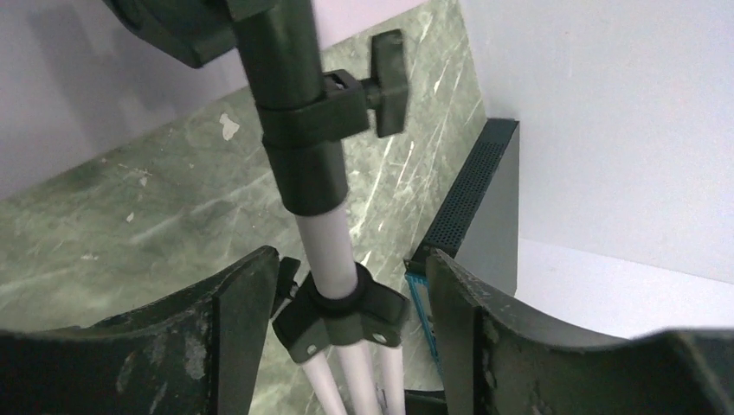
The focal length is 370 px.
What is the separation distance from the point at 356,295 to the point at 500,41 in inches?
14.85

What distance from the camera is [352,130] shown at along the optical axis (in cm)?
11.4

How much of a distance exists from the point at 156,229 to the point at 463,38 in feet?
1.237

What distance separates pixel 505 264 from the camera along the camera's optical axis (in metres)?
0.645

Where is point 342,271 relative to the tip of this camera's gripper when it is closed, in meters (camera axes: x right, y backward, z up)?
(-0.004, -0.003, -0.008)

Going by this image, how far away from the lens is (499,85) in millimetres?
482

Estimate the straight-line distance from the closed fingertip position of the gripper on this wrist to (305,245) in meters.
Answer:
0.019

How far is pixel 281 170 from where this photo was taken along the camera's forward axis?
11.4 centimetres

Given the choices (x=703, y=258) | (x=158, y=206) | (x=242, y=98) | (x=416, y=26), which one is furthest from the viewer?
(x=703, y=258)

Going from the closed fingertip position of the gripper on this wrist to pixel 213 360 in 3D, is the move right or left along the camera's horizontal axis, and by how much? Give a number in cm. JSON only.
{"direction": "left", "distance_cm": 2.9}

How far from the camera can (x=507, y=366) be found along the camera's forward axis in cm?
6.3

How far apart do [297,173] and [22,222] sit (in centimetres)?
9.8

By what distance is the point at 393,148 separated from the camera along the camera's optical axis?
1.084 feet

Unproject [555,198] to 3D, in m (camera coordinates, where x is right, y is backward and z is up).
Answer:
(0.351, -0.690, 0.021)

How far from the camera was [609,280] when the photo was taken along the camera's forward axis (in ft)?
2.673

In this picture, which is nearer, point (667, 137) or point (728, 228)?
point (667, 137)

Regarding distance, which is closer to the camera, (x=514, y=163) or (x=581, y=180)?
(x=514, y=163)

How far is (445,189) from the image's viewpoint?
0.457m

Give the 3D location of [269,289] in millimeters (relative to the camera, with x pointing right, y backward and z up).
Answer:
(-35, -134, -29)

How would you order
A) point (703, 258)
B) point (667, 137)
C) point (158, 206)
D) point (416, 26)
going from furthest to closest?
point (703, 258) → point (667, 137) → point (416, 26) → point (158, 206)

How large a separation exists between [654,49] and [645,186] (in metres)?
0.269

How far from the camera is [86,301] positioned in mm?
147

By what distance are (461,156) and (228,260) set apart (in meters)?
0.361

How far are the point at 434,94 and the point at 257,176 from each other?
237mm

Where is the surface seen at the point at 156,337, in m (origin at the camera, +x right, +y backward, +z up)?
(-0.036, -0.063, -0.022)

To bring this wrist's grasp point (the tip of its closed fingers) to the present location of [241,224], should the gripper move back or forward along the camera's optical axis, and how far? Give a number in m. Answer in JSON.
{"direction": "forward", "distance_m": 0.055}

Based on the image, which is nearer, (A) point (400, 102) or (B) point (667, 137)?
(A) point (400, 102)
